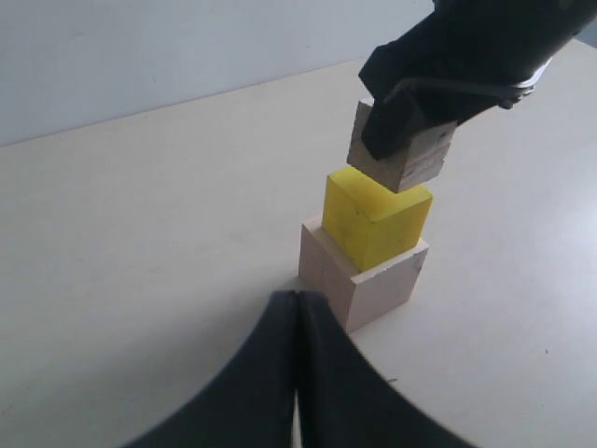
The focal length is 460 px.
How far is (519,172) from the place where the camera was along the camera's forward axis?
1.976ft

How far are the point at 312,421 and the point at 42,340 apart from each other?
399mm

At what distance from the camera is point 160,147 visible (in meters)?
0.598

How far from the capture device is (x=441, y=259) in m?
0.489

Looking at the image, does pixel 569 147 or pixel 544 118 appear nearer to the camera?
pixel 569 147

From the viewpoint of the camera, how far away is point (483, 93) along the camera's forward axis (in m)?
0.244

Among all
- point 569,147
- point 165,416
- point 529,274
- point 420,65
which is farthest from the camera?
point 569,147

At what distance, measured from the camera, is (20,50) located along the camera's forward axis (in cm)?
52.5

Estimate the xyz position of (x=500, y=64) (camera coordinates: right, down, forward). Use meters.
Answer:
(0.102, -0.070, 0.233)

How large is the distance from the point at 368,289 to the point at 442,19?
0.220 m

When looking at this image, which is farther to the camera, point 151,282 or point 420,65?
point 151,282

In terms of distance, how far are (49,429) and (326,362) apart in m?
0.356

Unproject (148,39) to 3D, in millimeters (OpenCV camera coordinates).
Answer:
(-190, -211, 595)

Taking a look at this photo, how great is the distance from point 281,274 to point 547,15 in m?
0.324

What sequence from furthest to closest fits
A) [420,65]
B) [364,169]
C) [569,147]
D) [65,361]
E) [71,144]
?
[569,147]
[71,144]
[65,361]
[364,169]
[420,65]

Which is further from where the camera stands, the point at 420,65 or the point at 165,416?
the point at 165,416

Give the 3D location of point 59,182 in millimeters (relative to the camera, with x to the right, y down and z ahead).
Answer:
(-277, -24, 539)

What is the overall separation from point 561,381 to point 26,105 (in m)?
0.641

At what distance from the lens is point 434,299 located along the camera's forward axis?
452mm

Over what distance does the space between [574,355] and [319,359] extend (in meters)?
0.429

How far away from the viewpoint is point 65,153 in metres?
0.577

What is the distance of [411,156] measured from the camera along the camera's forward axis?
0.960 feet

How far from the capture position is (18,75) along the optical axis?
0.539 metres
